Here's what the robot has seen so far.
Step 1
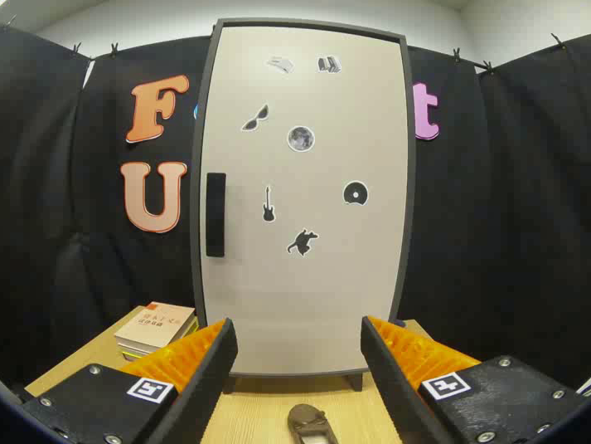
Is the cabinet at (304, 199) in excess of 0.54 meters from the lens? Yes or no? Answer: No.
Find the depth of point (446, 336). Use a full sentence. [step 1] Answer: The estimated depth of point (446, 336) from the camera is 1.05 meters.
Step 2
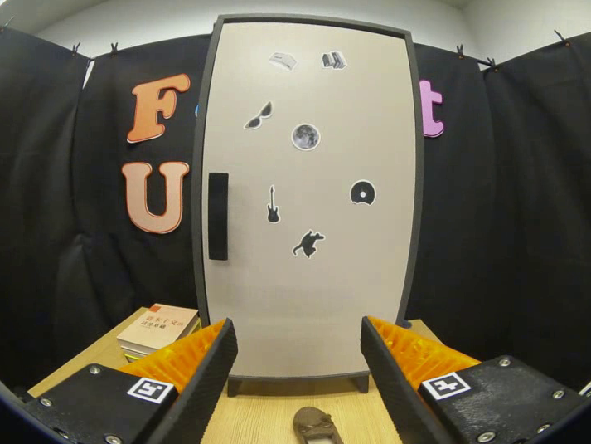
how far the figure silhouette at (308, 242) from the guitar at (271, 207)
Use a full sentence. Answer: Measured in 3D, the distance from the figure silhouette at (308, 242) to the guitar at (271, 207) is 0.09 meters.
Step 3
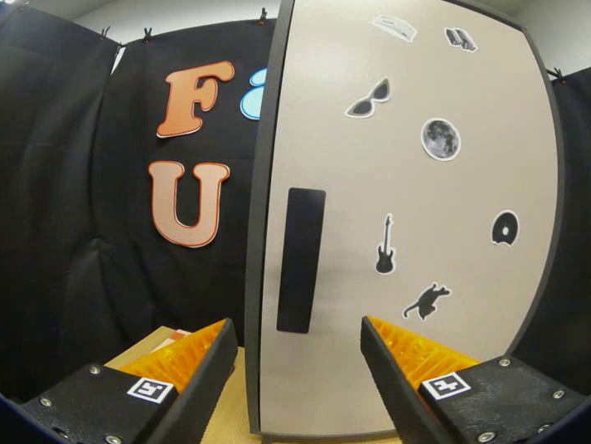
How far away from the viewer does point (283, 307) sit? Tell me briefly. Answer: Measured from the camera, point (283, 307) is 0.26 meters away.
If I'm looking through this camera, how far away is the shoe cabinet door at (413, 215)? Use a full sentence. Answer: From where the picture was taken, the shoe cabinet door at (413, 215) is about 0.24 meters away.
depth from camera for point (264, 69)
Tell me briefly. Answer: Along the camera's viewing axis, point (264, 69) is 0.78 meters out.
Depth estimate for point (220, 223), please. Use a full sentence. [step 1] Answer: From the look of it, point (220, 223) is 0.41 meters from the camera.
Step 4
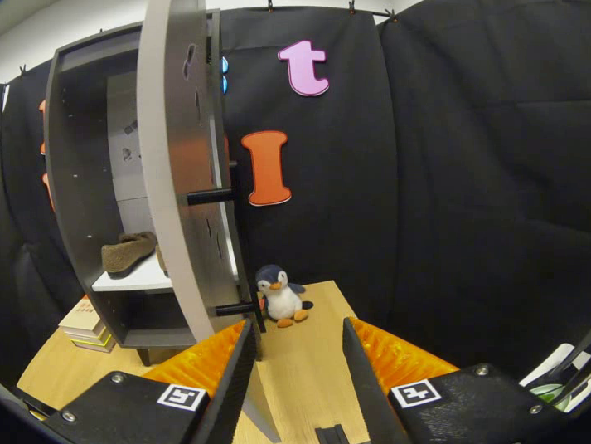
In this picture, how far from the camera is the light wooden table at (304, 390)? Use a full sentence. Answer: The depth at the light wooden table at (304, 390) is 0.51 meters.
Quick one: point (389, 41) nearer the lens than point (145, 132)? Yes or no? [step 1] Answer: Yes.
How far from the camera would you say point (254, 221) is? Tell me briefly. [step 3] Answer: In camera coordinates, point (254, 221) has a depth of 0.26 meters.
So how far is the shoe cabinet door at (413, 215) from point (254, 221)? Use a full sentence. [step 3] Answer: The distance from the shoe cabinet door at (413, 215) to point (254, 221) is 0.15 meters.
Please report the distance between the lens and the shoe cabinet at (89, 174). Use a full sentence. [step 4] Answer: The photo places the shoe cabinet at (89, 174) at a depth of 0.53 meters.
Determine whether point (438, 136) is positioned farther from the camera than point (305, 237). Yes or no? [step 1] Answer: Yes.
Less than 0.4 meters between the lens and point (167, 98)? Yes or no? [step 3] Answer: No.
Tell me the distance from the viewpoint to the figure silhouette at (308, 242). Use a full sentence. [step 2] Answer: The figure silhouette at (308, 242) appears at a camera distance of 0.43 meters.
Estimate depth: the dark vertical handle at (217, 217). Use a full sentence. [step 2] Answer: The dark vertical handle at (217, 217) is at a depth of 0.39 meters.
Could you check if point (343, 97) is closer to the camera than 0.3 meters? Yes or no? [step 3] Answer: Yes.
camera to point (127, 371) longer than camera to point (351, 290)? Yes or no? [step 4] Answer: No.
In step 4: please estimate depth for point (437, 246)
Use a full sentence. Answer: Relative to the camera, point (437, 246) sits at a depth of 0.93 meters.
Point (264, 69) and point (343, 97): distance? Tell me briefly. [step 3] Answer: The distance from point (264, 69) to point (343, 97) is 0.73 meters.
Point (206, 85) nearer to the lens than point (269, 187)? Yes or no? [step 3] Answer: No.
